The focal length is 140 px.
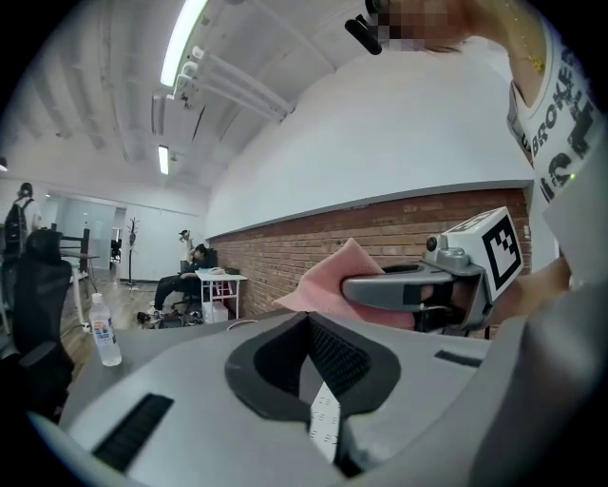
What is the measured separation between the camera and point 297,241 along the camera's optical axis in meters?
1.316

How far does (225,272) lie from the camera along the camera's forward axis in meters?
2.196

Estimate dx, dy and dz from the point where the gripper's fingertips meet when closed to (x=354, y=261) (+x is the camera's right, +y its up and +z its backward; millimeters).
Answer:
(42, 33, -31)

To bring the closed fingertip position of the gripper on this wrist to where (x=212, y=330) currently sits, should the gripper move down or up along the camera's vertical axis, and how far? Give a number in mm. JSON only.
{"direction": "down", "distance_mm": 341}

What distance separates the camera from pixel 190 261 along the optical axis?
299.6 centimetres

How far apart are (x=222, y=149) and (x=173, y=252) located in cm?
352.4

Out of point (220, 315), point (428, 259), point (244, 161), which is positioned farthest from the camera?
point (244, 161)

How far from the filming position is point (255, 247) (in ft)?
6.266

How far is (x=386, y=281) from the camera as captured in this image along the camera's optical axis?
0.115 meters

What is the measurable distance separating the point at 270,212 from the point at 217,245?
3010 mm

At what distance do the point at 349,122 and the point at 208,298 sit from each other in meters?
3.206

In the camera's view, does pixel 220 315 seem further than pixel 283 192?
Yes

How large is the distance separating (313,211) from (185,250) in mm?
4316

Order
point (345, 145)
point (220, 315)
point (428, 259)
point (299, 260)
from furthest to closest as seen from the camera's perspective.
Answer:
1. point (220, 315)
2. point (299, 260)
3. point (345, 145)
4. point (428, 259)

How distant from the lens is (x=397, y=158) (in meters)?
0.637

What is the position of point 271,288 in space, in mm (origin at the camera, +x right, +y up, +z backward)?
(-380, -532, -1540)

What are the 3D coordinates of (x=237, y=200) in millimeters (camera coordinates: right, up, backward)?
(-1143, 698, -2268)

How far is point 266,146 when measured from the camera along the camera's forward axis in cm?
180.0

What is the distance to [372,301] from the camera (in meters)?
0.119

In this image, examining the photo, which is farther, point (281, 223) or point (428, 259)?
point (281, 223)

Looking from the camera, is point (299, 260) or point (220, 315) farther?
point (220, 315)

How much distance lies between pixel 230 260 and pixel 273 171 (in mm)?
1948

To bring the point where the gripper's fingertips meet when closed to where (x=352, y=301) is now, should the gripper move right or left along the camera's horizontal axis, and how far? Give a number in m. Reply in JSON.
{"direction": "right", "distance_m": 0.040}

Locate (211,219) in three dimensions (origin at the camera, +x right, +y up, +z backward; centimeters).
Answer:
(-277.0, 64.9, -378.6)

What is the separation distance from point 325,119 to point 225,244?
2974 millimetres

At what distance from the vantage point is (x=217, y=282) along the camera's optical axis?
69.33 inches

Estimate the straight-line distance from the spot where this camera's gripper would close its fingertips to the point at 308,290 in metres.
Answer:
0.043
